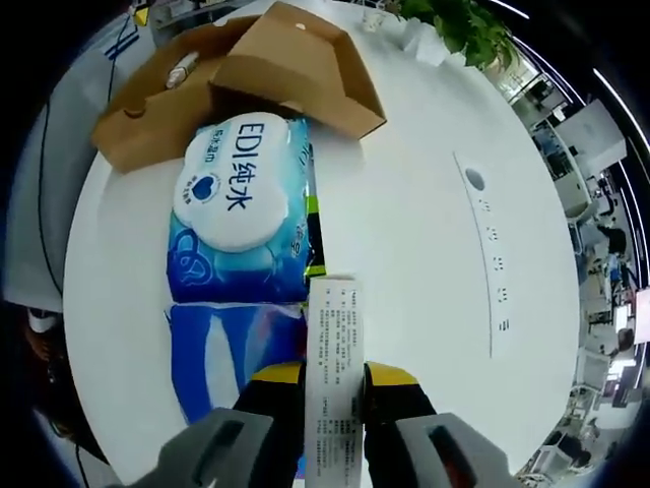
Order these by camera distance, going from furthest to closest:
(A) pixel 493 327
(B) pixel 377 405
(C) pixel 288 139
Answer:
1. (A) pixel 493 327
2. (C) pixel 288 139
3. (B) pixel 377 405

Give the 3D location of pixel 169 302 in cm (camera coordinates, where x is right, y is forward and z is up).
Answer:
(-14.3, 14.2, -3.5)

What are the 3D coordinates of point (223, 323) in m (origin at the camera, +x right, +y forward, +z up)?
(-0.059, 0.099, -0.033)

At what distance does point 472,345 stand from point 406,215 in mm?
167

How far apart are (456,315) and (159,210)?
0.32m

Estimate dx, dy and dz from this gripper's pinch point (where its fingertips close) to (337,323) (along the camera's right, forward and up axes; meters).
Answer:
(-0.010, -0.032, 0.027)

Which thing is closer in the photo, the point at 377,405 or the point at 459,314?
the point at 377,405

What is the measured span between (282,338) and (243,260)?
0.05 metres

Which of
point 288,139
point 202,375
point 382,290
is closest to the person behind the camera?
point 202,375

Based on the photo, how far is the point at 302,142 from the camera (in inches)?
5.71

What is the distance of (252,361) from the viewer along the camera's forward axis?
0.321 ft

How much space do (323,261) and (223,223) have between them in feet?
0.30

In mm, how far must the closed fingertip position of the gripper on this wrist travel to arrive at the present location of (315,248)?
86

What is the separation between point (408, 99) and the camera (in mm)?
266

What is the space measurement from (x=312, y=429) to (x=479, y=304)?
0.23 m

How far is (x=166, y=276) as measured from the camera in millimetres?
145

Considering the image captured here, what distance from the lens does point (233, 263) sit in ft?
0.35

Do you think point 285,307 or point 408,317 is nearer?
point 285,307

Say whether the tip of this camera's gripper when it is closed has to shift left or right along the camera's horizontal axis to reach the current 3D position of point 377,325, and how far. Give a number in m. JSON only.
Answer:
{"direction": "right", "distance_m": 0.026}

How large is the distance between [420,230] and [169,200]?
0.26 metres

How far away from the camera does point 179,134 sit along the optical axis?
135 millimetres

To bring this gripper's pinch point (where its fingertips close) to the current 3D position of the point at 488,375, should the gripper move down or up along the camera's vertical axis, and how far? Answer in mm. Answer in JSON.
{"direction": "down", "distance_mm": 91}

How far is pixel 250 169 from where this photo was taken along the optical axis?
11.1 centimetres

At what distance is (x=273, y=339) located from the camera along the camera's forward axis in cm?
10.6

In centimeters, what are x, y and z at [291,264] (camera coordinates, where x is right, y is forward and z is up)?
(-2.5, 12.6, -0.2)

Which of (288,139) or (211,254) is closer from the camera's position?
(211,254)

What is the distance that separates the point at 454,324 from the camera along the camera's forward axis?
195 millimetres
